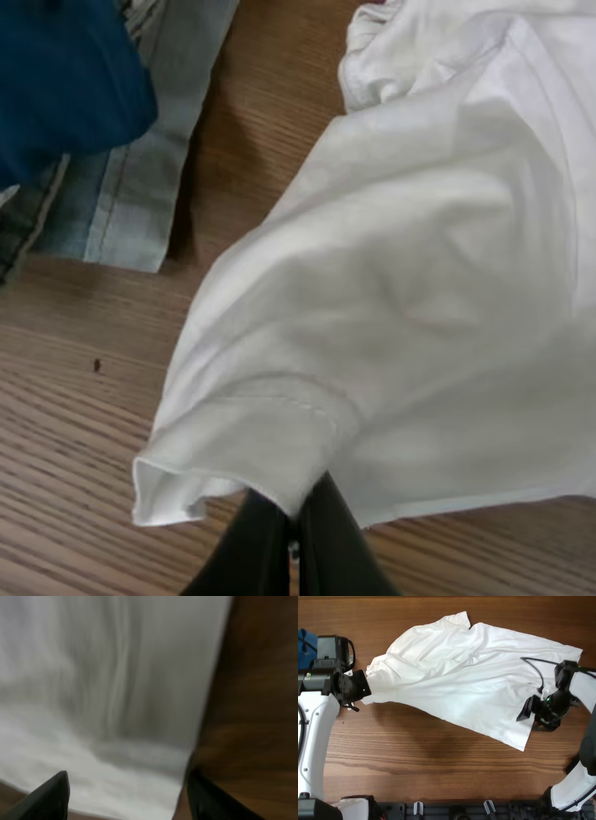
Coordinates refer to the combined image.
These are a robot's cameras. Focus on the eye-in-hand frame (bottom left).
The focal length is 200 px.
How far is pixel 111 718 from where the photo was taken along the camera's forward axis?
0.290 ft

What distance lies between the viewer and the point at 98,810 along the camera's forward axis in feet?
0.598

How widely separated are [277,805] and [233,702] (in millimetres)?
66

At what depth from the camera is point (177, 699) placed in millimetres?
70

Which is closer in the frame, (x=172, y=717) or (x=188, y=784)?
(x=172, y=717)

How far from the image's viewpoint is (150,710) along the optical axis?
0.255 ft

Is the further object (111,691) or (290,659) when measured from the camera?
(111,691)

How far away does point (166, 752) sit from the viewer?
0.307 feet

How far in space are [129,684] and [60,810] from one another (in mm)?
59

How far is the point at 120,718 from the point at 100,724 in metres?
0.014

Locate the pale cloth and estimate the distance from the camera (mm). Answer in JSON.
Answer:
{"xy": [92, 676], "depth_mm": 75}

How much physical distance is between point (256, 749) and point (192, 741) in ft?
0.075

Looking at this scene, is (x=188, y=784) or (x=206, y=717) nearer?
(x=206, y=717)

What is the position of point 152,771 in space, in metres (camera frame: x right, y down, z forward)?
(0.001, 0.034, 0.110)

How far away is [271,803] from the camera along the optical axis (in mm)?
97

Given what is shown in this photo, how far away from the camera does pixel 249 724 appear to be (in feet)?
0.223

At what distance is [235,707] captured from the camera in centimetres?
6.5

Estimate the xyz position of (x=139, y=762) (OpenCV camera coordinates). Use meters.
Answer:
(-0.005, 0.029, 0.107)
